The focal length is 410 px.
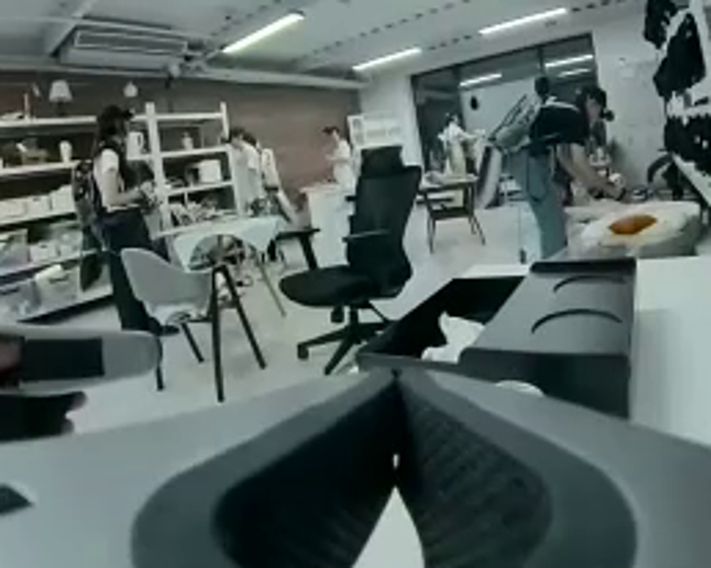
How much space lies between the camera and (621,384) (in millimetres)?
281

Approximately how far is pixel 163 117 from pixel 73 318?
2.263 metres

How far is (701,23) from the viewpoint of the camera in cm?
104.5

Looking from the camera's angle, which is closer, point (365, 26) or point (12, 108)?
point (12, 108)

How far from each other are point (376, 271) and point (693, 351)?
1725 millimetres

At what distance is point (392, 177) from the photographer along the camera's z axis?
2151 mm

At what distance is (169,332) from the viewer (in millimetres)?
3020

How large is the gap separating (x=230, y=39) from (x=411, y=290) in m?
3.568

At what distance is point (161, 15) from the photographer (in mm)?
3638

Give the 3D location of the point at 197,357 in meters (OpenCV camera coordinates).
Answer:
(-0.930, 0.452, 2.490)

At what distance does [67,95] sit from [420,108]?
402.9 cm

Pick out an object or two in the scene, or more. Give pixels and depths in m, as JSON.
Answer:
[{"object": "lid", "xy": [574, 307], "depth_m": 0.397}]

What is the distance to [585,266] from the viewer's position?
475 millimetres

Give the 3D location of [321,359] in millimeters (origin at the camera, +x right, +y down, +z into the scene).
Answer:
(-187, 413, 2332)

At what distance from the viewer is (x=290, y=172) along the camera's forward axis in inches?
205.10

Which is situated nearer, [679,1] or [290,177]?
[679,1]

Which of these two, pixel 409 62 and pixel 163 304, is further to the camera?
pixel 409 62

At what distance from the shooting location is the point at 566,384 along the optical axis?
308 mm
